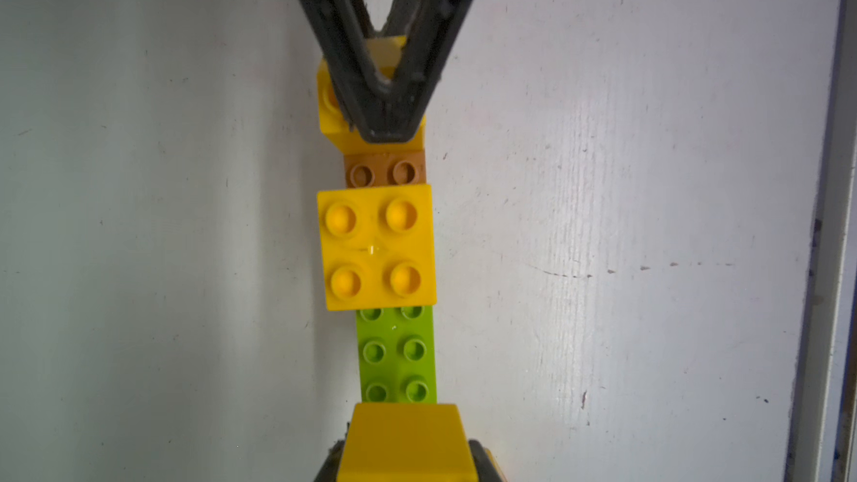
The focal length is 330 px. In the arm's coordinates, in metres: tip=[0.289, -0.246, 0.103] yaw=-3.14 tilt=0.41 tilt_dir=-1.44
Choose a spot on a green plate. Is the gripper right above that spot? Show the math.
Green plate: at (398, 356)
Where the gripper would land: (409, 457)
Error right in the image ≈ -0.005 m
Error up in the image ≈ 0.022 m
Image right, in the arm's axes = (cos(yaw), sin(yaw)) = (cos(-3.14), sin(-3.14)) = (-1.000, -0.002)
Image up, in the arm's axes = (-sin(yaw), cos(yaw)) = (0.002, -1.000)
Move = error right × image right + error up × image up = -0.005 × (-1.000, -0.002) + 0.022 × (0.002, -1.000) = (0.005, -0.022) m
New position = tip + move = (0.289, -0.246) + (0.005, -0.022) = (0.294, -0.268) m
Distance to move = √(0.005² + (-0.022)²) = 0.023 m
Lined up (within 0.02 m)? 0.023 ≥ 0.02, so no
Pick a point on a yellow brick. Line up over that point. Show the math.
Yellow brick: at (378, 247)
Where the gripper would land: (409, 457)
Error right in the image ≈ -0.010 m
Error up in the image ≈ 0.057 m
Image right, in the arm's axes = (cos(yaw), sin(yaw)) = (cos(-3.14), sin(-3.14)) = (-1.000, -0.002)
Image up, in the arm's axes = (-sin(yaw), cos(yaw)) = (0.002, -1.000)
Move = error right × image right + error up × image up = -0.010 × (-1.000, -0.002) + 0.057 × (0.002, -1.000) = (0.010, -0.057) m
New position = tip + move = (0.289, -0.246) + (0.010, -0.057) = (0.299, -0.303) m
Distance to move = √(0.010² + (-0.057)²) = 0.058 m
Already lined up (within 0.02 m)? 0.058 ≥ 0.02, so no
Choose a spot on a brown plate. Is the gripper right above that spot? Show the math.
Brown plate: at (385, 169)
Where the gripper would land: (409, 457)
Error right in the image ≈ -0.009 m
Error up in the image ≈ 0.081 m
Image right, in the arm's axes = (cos(yaw), sin(yaw)) = (cos(-3.14), sin(-3.14)) = (-1.000, -0.002)
Image up, in the arm's axes = (-sin(yaw), cos(yaw)) = (0.002, -1.000)
Move = error right × image right + error up × image up = -0.009 × (-1.000, -0.002) + 0.081 × (0.002, -1.000) = (0.009, -0.081) m
New position = tip + move = (0.289, -0.246) + (0.009, -0.081) = (0.298, -0.327) m
Distance to move = √(0.009² + (-0.081)²) = 0.081 m
Lined up (within 0.02 m)? 0.081 ≥ 0.02, so no
